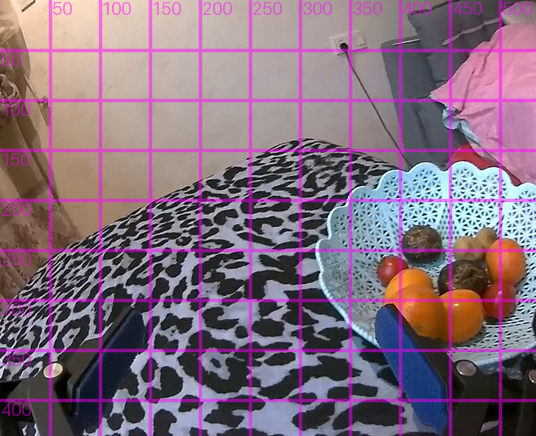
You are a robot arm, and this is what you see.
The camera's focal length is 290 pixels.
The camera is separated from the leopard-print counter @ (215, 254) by 34.5cm.
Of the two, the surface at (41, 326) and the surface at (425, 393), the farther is the surface at (41, 326).
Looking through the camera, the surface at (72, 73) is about 92.8cm away.
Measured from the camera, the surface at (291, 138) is 126.0cm away.
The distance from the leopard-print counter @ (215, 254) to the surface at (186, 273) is 4.3cm.
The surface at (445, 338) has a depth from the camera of 15.0cm.
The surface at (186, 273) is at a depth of 33.0cm.
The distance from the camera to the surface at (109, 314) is 30.8cm.
